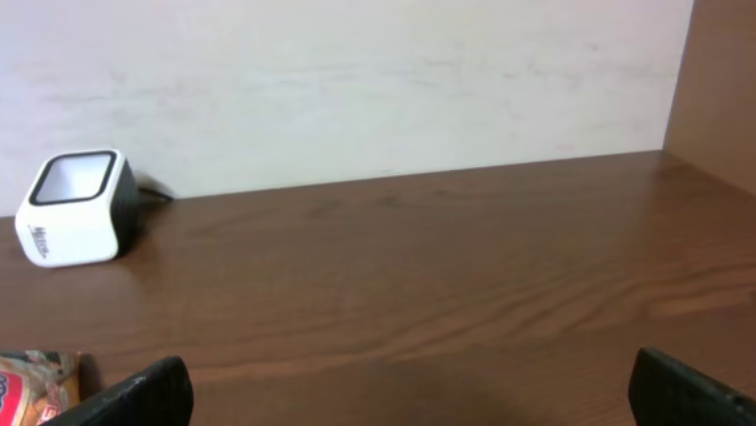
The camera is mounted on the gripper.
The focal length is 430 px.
- How far does the snack bag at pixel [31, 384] sit from the gripper fingertips?
- 27.4 centimetres
